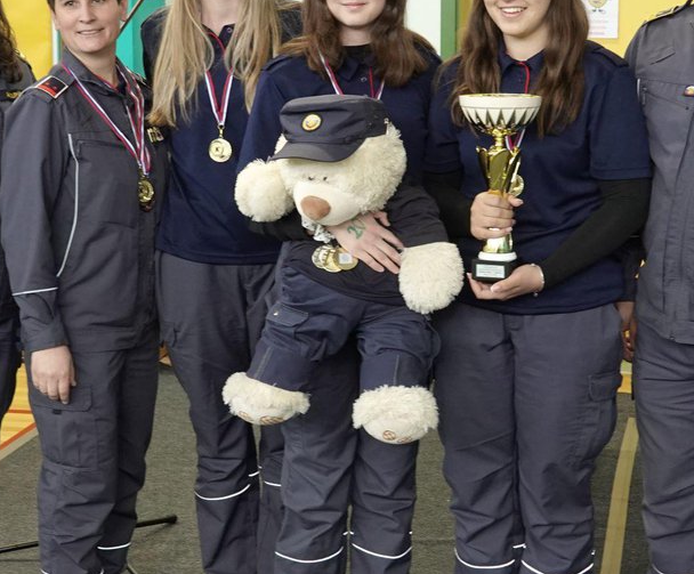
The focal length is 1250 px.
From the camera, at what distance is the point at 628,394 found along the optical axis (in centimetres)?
511

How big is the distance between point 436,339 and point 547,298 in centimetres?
22

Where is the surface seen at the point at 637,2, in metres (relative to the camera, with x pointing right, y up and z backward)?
(1.28, 1.25, -5.50)

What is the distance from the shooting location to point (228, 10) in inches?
104

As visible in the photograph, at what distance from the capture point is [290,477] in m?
2.49

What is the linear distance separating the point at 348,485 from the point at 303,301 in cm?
39

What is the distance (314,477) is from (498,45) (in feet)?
2.98

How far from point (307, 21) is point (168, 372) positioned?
3256mm

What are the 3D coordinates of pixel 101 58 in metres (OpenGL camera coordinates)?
(-0.51, 0.48, -2.61)

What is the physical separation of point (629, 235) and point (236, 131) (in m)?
0.84

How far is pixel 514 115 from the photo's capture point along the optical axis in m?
2.19

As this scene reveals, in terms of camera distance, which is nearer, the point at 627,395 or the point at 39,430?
the point at 39,430

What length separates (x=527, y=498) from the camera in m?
2.44

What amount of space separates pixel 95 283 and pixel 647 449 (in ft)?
3.88

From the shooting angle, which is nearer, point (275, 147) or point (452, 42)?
point (275, 147)

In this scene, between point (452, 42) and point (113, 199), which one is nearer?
point (113, 199)

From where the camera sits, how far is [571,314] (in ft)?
7.70

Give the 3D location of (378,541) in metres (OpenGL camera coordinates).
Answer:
(0.06, -0.50, -2.46)

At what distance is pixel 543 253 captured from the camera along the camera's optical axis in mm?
2356

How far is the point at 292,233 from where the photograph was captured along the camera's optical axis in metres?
2.41

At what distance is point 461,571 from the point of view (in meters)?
2.52
